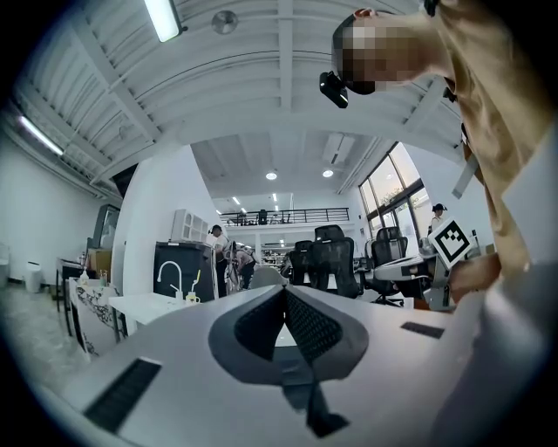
1. How far does point (x=194, y=209) lie from the point of view of this shot? [feet] Round it.
By my estimate, point (x=194, y=209) is 10 ft from the camera.
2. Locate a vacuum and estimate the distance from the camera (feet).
The camera can't see the vacuum from here.
3. Find the mezzanine railing. Give the pixel, then the depth in feet.
(x=283, y=212), 23 ft
